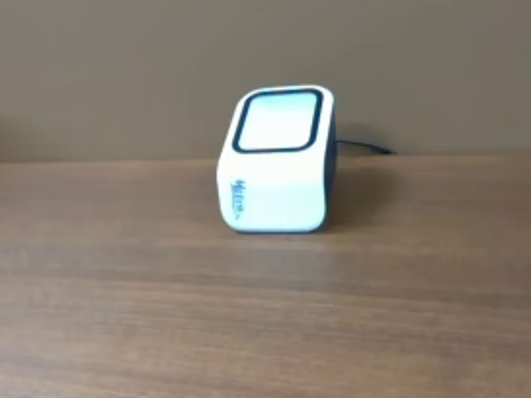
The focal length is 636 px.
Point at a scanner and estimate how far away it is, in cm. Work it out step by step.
Position in the image: (276, 160)
Endpoints: (219, 158), (334, 158)
Apparent span = 334 - 219 = 115 px
Actual span ≈ 9.4 cm
Depth = focal length · actual span / apparent span = 636 · 9.4 / 115 = 52.0 cm
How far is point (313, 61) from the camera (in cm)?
61.6
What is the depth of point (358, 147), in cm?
64.2
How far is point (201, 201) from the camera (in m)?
0.599
